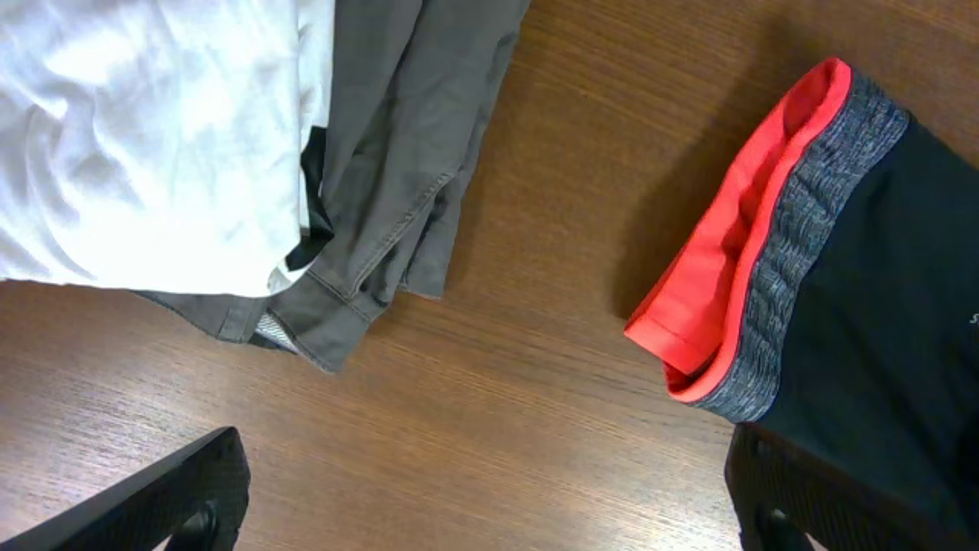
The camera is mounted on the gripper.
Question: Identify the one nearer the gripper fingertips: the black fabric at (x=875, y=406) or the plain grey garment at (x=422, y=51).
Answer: the plain grey garment

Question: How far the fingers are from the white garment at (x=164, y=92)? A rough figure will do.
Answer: approx. 8 in

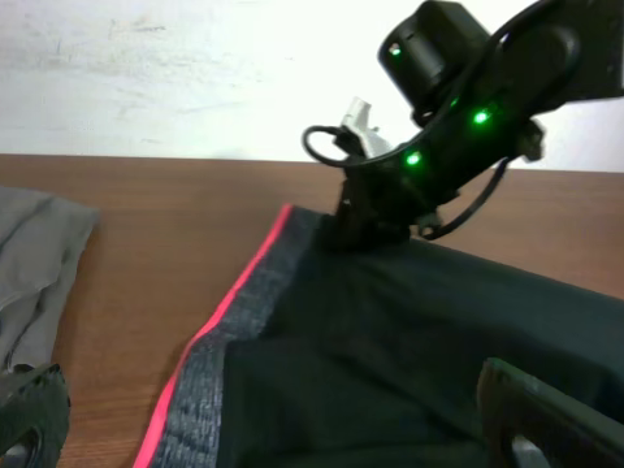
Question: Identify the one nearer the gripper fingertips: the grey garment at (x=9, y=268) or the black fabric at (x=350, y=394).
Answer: the black fabric

